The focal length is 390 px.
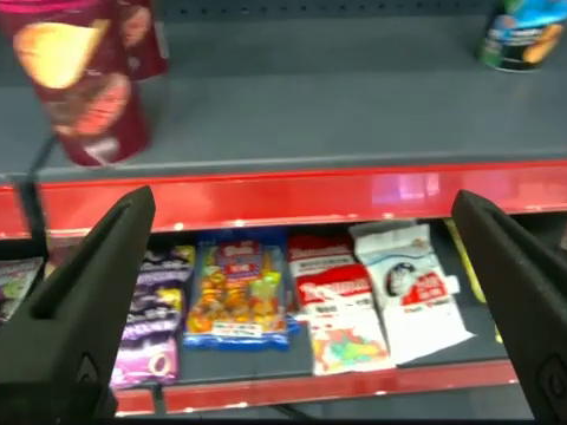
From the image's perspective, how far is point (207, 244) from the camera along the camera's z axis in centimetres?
70.1

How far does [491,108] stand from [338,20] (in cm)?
23.8

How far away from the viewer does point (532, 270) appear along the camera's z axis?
0.306 ft

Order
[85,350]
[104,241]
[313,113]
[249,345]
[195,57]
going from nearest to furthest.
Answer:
[85,350], [104,241], [313,113], [195,57], [249,345]

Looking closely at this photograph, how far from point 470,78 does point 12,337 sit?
0.42 m

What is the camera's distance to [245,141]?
0.30m

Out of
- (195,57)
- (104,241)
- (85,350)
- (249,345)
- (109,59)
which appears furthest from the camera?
(249,345)

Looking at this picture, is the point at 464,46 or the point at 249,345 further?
the point at 249,345

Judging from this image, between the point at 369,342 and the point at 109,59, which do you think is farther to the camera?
the point at 369,342

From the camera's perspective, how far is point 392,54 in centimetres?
42.2

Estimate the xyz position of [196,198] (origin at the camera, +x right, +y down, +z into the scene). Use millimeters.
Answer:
(-63, -10, 280)

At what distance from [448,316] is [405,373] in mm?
117

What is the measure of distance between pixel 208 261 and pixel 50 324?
614mm

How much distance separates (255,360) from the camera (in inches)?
23.17

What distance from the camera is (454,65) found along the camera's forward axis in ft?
1.32

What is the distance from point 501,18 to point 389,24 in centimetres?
14.1

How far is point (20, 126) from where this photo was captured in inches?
12.57

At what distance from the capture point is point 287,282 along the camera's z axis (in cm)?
67.4

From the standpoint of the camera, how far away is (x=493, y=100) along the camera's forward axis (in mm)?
352

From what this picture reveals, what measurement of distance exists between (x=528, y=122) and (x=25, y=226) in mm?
410

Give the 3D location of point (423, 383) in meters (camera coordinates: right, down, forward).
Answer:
(0.223, 0.272, 0.611)

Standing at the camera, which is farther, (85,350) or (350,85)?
(350,85)

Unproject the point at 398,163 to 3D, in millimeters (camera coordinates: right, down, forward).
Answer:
(85, -36, 288)
